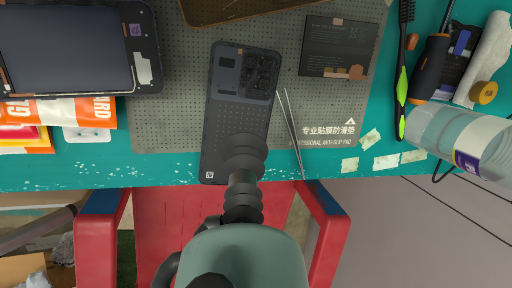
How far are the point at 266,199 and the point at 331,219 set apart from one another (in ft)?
0.779

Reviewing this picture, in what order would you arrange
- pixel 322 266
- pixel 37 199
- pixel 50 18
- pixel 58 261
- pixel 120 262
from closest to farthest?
1. pixel 50 18
2. pixel 322 266
3. pixel 37 199
4. pixel 58 261
5. pixel 120 262

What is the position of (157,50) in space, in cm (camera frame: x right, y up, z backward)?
(-8.4, 8.0, -20.9)

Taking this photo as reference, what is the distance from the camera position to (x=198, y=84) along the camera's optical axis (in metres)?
0.254

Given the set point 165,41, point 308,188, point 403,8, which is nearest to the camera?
point 165,41

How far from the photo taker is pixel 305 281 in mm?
67

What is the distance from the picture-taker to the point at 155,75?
0.711ft

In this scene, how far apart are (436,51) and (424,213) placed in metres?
0.576

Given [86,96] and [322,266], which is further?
[322,266]

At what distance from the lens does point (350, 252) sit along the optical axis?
1023 mm

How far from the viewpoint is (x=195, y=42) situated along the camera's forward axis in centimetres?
23.9

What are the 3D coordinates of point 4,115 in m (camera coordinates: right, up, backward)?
(-0.219, 0.025, -0.213)

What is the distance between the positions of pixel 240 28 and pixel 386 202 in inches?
31.70

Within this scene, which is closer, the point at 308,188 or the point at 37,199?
the point at 308,188

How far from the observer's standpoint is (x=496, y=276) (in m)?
0.524

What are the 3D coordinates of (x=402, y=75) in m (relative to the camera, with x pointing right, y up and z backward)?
(0.175, 0.082, -0.293)

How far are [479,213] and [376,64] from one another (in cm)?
51.5

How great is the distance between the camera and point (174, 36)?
23.3cm

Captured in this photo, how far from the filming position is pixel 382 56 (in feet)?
0.951

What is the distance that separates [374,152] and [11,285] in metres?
1.307

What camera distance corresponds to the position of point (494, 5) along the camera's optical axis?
0.297m

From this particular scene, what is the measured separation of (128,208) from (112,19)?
110.8cm

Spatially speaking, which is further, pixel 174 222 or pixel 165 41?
pixel 174 222
